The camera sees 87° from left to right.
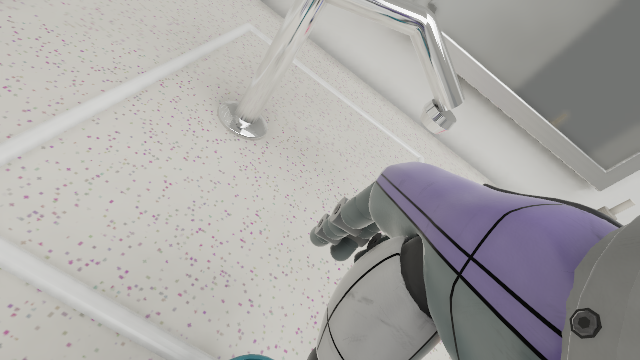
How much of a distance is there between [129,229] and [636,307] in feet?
1.009

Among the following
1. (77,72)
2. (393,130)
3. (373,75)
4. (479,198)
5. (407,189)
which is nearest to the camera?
(479,198)

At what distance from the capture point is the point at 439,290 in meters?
0.071

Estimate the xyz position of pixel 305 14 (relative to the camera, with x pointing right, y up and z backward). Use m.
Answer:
(-0.014, 0.164, -0.334)

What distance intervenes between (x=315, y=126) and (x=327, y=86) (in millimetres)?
140

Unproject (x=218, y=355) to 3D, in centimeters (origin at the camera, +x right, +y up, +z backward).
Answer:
(-7.7, -13.3, -25.6)

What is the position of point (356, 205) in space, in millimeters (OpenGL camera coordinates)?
(17, -12, -160)

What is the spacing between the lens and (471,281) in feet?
0.211

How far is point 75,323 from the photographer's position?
221 millimetres

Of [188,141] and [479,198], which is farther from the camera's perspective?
[188,141]

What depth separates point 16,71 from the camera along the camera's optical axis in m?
0.307

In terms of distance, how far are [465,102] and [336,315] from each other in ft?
2.416

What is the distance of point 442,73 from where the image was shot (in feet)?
1.097

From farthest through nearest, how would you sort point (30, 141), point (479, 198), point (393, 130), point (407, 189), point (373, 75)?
point (373, 75) → point (393, 130) → point (30, 141) → point (407, 189) → point (479, 198)

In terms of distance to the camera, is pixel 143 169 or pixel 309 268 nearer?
pixel 143 169

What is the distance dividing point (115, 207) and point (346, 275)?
25.6cm

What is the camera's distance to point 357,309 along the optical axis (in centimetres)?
8.9

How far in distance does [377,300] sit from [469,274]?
0.028 meters

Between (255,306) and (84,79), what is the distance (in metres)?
0.285

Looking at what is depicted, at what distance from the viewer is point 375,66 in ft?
2.409

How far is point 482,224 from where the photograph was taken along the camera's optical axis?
2.78 inches

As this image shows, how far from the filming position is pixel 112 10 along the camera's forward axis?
1.418 ft

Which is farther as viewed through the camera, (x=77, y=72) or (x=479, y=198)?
(x=77, y=72)
